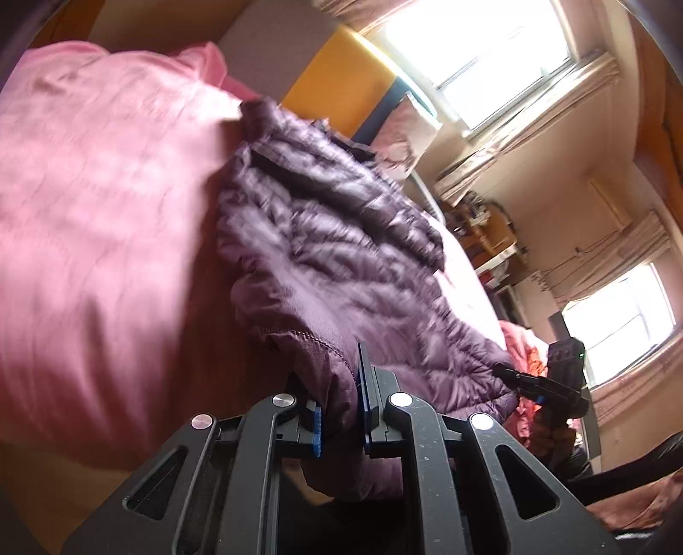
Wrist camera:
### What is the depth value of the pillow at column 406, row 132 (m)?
1.078 meters

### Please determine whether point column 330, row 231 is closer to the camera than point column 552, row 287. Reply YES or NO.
YES

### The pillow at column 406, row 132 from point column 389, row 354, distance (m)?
1.185 meters

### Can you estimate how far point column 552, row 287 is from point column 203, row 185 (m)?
3.533 meters

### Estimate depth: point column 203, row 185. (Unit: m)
0.234 meters

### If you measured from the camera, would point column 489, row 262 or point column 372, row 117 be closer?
point column 372, row 117

